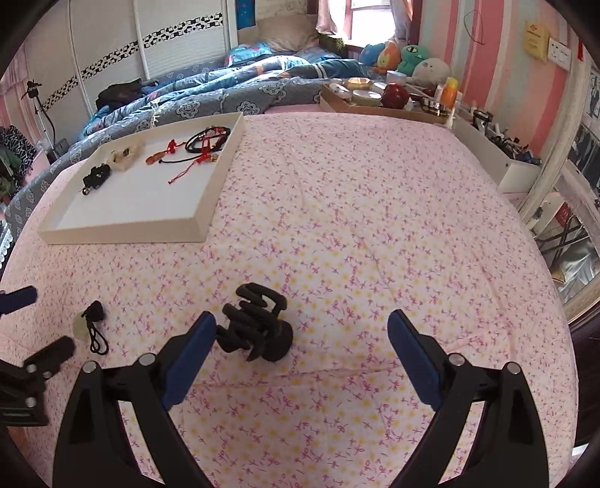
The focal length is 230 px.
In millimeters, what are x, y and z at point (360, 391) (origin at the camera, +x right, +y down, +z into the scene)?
(40, 97, 130)

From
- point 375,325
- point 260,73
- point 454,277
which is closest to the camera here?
point 375,325

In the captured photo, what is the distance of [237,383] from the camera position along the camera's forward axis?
0.437 ft

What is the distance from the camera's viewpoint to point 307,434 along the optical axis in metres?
0.112

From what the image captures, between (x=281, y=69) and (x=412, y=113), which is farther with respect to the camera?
(x=281, y=69)

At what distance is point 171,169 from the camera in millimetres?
279

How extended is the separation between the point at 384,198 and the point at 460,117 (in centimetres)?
51.0

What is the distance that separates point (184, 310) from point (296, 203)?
14.9 cm

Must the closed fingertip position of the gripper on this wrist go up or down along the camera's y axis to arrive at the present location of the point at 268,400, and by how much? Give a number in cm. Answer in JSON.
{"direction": "down", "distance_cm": 6.5}

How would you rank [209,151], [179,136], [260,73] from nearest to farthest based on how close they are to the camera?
[209,151], [179,136], [260,73]

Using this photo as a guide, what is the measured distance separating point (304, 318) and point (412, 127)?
0.406 metres

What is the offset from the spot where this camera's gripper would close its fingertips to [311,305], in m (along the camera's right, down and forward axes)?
(0.007, 0.008, 0.040)

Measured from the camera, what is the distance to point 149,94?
1.063 m

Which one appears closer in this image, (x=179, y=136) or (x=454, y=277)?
(x=454, y=277)

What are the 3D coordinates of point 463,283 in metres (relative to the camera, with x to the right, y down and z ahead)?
(0.153, 0.035, 0.176)

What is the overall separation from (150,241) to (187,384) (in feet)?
0.589

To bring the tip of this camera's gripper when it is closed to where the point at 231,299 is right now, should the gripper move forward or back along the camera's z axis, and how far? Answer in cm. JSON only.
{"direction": "forward", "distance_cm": 4.2}

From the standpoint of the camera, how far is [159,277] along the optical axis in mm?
180

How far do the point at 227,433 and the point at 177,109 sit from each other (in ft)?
2.637

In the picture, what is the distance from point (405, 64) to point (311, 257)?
1145mm

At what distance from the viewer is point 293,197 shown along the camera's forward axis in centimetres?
24.0

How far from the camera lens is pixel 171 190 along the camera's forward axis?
0.250m

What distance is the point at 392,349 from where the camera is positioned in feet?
0.481

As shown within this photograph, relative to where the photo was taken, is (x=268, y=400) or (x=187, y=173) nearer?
(x=268, y=400)

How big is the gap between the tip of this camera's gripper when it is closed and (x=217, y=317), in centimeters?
7.5

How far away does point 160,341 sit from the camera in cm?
14.6

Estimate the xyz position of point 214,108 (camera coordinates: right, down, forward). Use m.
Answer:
(-0.272, -0.433, 0.597)
